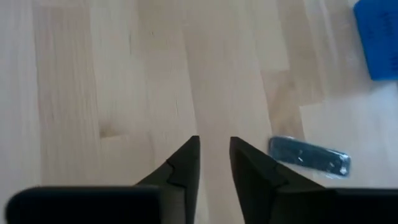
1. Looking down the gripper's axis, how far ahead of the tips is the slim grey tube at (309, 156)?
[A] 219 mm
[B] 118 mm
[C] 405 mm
[B] 118 mm
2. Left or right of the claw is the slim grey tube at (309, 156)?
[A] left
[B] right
[B] right
